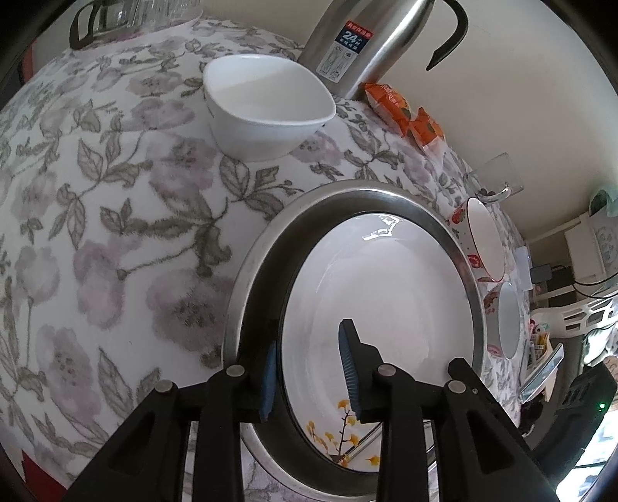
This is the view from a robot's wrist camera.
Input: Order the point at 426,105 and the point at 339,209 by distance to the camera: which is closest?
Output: The point at 339,209.
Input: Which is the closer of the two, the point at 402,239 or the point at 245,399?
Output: The point at 245,399.
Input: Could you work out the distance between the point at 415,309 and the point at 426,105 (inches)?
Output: 17.5 inches.
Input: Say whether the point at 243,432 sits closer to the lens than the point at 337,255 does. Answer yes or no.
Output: Yes.
